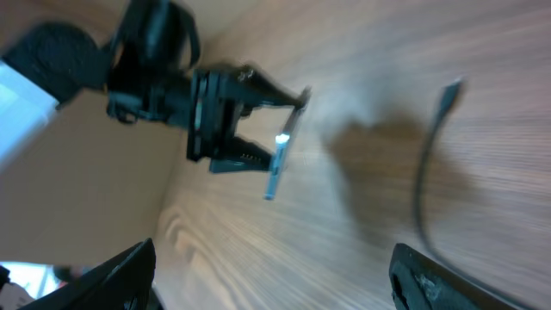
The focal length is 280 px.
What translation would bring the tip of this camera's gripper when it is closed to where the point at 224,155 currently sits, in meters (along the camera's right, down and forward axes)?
(-0.052, -0.033, 0.205)

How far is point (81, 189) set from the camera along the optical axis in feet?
2.54

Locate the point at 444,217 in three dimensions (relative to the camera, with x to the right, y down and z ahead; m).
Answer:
(0.154, 0.057, 0.248)

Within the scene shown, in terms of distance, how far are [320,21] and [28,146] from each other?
0.78 metres

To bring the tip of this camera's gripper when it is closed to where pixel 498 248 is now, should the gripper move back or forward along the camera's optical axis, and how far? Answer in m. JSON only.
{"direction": "forward", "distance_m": 0.119}

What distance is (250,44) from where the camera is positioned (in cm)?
65.8

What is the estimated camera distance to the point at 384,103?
326 millimetres

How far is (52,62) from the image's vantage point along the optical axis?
0.24 m

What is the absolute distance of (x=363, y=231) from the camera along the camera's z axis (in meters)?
0.31

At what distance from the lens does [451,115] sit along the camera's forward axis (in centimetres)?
26.3

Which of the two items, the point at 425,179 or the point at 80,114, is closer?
the point at 425,179

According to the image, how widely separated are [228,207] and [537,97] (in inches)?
18.68

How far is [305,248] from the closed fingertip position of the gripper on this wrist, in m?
0.29

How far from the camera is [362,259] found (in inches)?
11.81

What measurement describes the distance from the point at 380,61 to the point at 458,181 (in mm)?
174

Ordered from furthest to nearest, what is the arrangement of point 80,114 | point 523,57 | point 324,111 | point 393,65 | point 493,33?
point 80,114 > point 324,111 > point 393,65 > point 493,33 > point 523,57

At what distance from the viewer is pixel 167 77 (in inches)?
11.05

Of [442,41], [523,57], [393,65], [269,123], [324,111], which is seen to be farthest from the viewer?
[269,123]

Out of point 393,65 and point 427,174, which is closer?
point 427,174

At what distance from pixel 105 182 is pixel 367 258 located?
0.78m

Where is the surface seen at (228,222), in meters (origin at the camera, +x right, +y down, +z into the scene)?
(-0.086, 0.133, 0.542)

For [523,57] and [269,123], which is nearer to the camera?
[523,57]

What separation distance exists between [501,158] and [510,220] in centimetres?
4.9

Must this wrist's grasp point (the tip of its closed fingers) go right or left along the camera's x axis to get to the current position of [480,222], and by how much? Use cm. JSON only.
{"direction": "right", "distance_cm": 17.0}

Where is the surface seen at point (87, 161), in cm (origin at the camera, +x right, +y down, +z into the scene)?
(-52.3, 2.1, 78.1)

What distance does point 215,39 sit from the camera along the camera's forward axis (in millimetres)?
878

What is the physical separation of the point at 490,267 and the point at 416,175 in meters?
0.10
